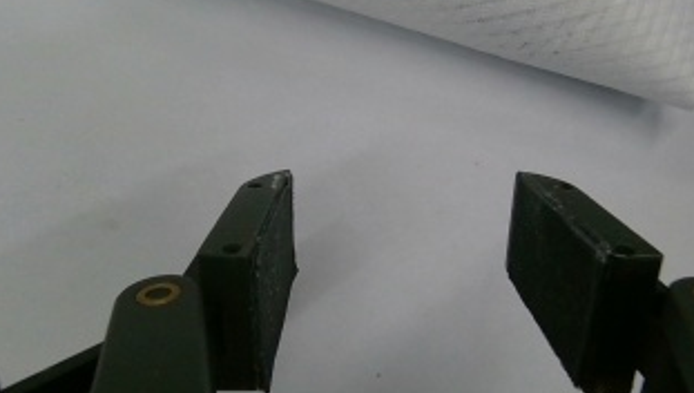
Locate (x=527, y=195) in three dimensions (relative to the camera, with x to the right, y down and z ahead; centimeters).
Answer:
(3.6, 0.0, 9.6)

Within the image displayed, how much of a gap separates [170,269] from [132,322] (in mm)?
66

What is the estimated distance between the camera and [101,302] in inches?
4.72

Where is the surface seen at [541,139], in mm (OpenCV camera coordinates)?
(70, -20, 173)

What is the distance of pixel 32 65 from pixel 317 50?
0.085 meters

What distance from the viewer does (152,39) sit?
0.498 ft

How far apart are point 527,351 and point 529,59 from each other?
10.0 cm

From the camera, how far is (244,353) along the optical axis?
7.6 centimetres

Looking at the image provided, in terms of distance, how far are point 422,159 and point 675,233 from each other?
9.8 cm

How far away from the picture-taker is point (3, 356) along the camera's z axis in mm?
111

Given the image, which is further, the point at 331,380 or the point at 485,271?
the point at 485,271

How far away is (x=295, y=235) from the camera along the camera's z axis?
0.453 ft

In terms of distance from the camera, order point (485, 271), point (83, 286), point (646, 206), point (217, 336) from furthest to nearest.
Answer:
point (646, 206) → point (485, 271) → point (83, 286) → point (217, 336)

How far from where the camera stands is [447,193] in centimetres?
15.5

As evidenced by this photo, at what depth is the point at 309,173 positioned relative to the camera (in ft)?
0.480

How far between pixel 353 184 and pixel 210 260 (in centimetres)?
8.0

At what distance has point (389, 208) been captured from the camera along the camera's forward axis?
14.8 cm

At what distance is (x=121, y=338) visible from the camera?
2.39 inches

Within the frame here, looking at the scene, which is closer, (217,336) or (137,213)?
(217,336)

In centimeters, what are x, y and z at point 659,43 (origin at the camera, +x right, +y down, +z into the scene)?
(10.9, -5.3, 16.6)

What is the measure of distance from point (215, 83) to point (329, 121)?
37mm

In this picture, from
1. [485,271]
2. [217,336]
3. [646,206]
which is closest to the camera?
[217,336]

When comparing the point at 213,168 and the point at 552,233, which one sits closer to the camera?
the point at 552,233
